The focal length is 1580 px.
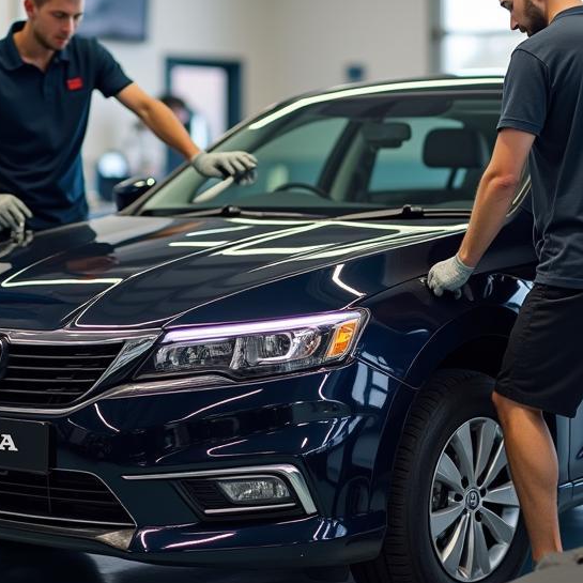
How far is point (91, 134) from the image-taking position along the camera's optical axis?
47.7 ft

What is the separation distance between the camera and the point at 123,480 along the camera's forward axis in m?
3.35

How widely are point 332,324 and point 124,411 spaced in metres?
0.48

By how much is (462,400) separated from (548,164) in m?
0.58

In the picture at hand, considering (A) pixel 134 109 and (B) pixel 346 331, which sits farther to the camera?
(A) pixel 134 109

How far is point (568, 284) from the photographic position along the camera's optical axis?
346 cm

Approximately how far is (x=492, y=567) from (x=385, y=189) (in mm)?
1170

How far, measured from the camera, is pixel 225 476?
3.33 meters

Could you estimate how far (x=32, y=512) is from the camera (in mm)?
3508

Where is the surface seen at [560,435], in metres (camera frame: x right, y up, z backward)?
(0.66, -0.35, -3.87)

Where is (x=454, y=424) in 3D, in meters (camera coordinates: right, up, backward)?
(0.37, -0.31, -3.64)

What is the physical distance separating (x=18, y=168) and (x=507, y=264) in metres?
1.94

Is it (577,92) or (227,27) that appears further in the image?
(227,27)

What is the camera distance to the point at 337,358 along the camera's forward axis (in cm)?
339

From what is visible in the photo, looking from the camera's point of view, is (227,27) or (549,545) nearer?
(549,545)

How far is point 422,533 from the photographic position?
356 centimetres

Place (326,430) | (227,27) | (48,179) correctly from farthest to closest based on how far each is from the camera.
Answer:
(227,27) > (48,179) > (326,430)

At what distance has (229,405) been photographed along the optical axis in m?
3.33

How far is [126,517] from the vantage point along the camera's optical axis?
3.39 m

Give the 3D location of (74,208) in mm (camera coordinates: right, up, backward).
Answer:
(-724, 278, -5245)

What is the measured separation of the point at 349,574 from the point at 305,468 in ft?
2.28

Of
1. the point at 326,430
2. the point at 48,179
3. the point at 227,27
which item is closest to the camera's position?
the point at 326,430

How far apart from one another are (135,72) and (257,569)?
40.6 ft
